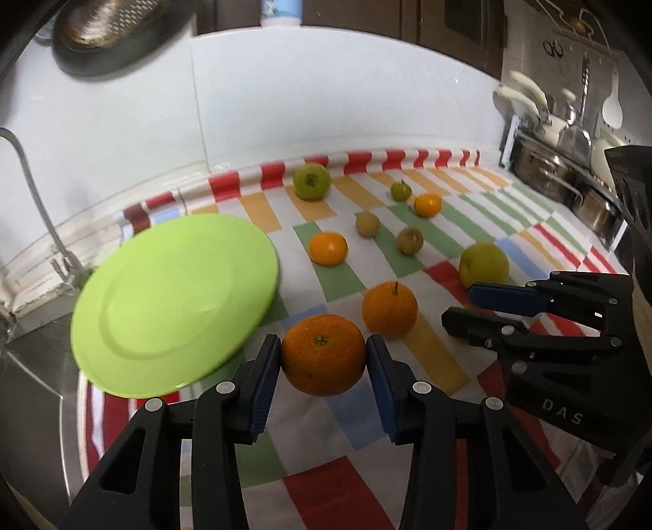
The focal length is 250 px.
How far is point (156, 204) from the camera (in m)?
0.279
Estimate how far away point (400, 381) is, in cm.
8.1
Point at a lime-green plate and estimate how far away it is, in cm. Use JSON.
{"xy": [170, 302], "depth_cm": 19.0}
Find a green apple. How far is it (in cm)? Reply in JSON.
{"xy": [311, 182], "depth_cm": 29.7}
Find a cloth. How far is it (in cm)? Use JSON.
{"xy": [338, 485], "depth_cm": 10.5}
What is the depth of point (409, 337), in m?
0.176
